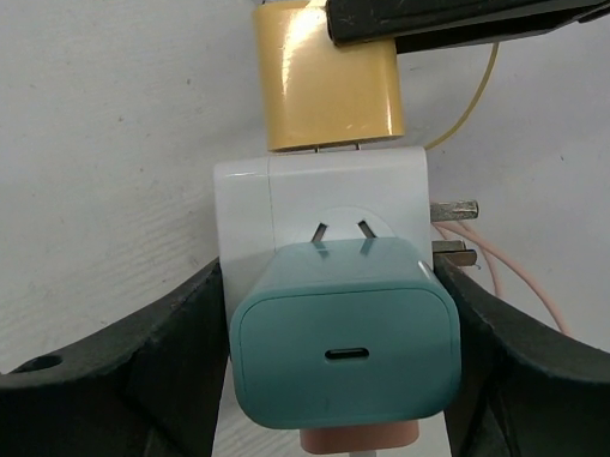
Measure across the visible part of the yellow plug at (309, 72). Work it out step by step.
Actual size ≈ 3.9 cm
Edges: (260, 78), (395, 63)
Apparent size = √((395 - 260)² + (78 - 63)²) = 136 px
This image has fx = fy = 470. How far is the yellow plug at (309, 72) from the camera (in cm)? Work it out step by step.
Distance = focal length × actual size / apparent size = 470 × 3.9 / 136 = 13.5 cm
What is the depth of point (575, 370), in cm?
6.4
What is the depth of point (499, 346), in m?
0.082
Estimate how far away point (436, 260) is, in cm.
13.8
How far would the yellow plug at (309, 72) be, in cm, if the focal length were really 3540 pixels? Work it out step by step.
Distance = focal length × actual size / apparent size = 3540 × 3.9 / 136 = 101.5 cm
